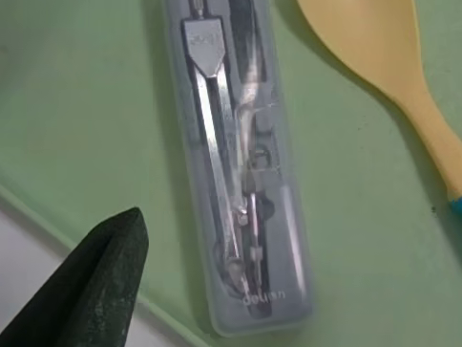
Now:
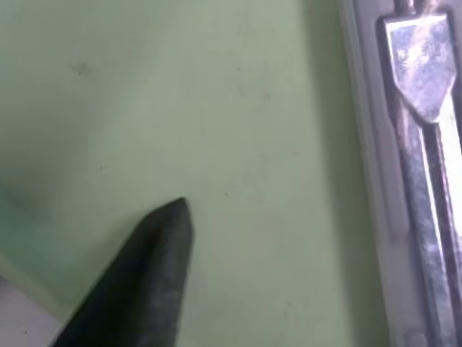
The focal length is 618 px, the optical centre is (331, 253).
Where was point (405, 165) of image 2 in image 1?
[197, 102]
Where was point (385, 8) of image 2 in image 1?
[184, 14]
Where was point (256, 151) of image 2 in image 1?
[111, 97]
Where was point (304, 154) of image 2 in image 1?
[141, 99]
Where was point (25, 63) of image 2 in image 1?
out of view
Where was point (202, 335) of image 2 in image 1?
[76, 206]
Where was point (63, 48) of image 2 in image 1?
out of view
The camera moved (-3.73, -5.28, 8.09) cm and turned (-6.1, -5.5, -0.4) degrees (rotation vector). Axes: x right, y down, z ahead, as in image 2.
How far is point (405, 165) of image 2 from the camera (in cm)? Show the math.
Match in image 1: (197, 102)
Lens distortion: small
Corrected for the turn = (197, 102) rotated by (6.1, 5.5, 0.4) degrees = (256, 32)
Disparity in x = 256 - 405 = -149 px
Pixels from centre = 256 - 331 = -75 px
Depth = (focal length * move right - pixels from centre * move ahead) / disparity = (618 * (-3.73) - (-75) * 8.09) / (-149) = (-2305.14 - (-606.75)) / (-149) = -1698.39 / (-149) = 11.4 cm
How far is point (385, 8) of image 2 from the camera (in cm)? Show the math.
Match in image 1: (184, 14)
Lens distortion: small
Corrected for the turn = (184, 14) rotated by (6.1, 5.5, 0.4) degrees = (242, -61)
Disparity in x = 242 - 385 = -143 px
Pixels from centre = 242 - 331 = -89 px
Depth = (focal length * move right - pixels from centre * move ahead) / disparity = (618 * (-3.73) - (-89) * 8.09) / (-143) = (-2305.14 - (-720.01)) / (-143) = -1585.13 / (-143) = 11.1 cm
